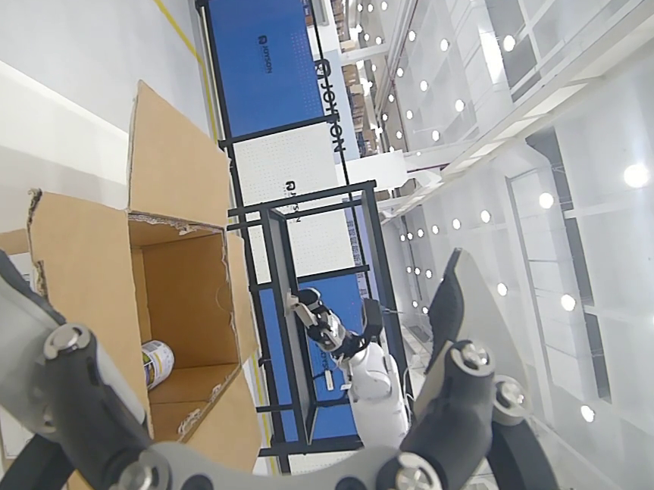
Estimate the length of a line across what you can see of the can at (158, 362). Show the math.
True size: about 5.9 cm
Edges: (156, 340), (161, 381)
Size in pixels = sqrt((161 - 156)^2 + (381 - 340)^2) = 41 px
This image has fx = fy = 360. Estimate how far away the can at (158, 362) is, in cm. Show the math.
Depth = focal length * true size / size in pixels = 360 * 5.9 / 41 = 51.8 cm
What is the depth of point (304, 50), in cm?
342.3
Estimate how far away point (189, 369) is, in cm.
59.2
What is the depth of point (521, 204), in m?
4.71
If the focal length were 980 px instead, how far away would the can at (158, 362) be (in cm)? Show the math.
Depth = focal length * true size / size in pixels = 980 * 5.9 / 41 = 141.0 cm
